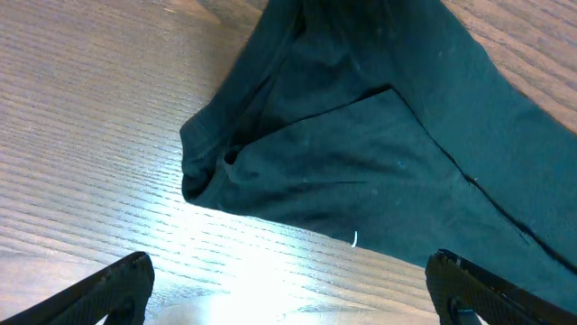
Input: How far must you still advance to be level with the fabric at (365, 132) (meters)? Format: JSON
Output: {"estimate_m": 0.126}
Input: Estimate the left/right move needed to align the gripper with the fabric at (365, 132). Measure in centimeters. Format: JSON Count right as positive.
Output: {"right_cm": 5.4}
